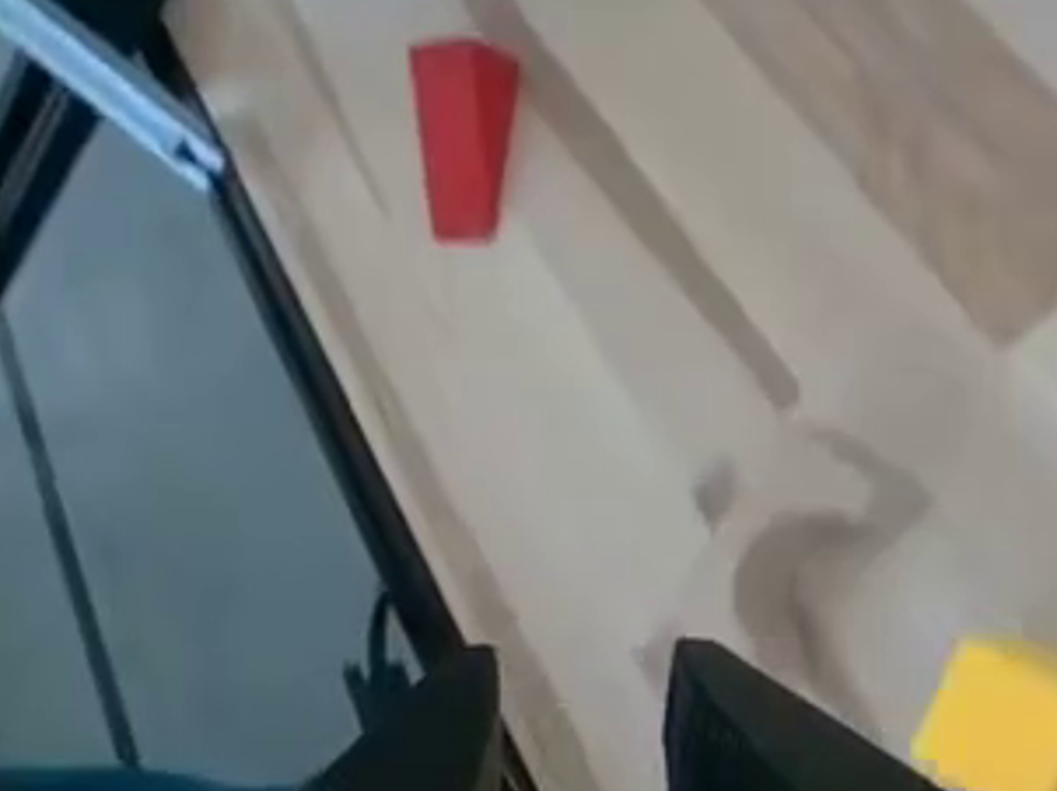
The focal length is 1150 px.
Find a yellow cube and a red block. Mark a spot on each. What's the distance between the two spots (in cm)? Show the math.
Yellow cube: pixel (1027, 715), depth ≈ 23.2 cm
Red block: pixel (467, 71), depth ≈ 37.2 cm
Gap in the image plane ≈ 21.7 cm
Depth gap = 37.2 − 23.2 = 14.0 cm
Straight-line distance = √(gap in the image plane² + depth gap²) = √(21.7² + 14.0²) = 25.8 cm
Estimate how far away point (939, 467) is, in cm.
27.7
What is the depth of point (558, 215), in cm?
36.7
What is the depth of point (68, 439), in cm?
243.7
